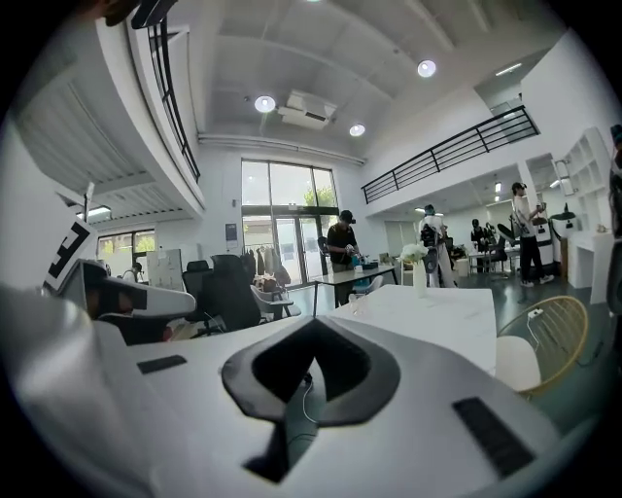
Q: Determine the distance from the spot at (237, 278) to the spot at (250, 169). Measure in metres. Answer in a sentence.
A: It's about 4.24 m.
Q: What depth does the camera see the spot at (250, 169) at, in metres? Tell me briefly.
A: Roughly 4.11 m.
Q: For this image, is the spot at (273, 299) less than 0.84 m away from the camera?
A: Nope
Q: Find the distance between the spot at (321, 185) and the camera. Measure in metres. Answer in a sentence.
A: I'd say 5.24 m.
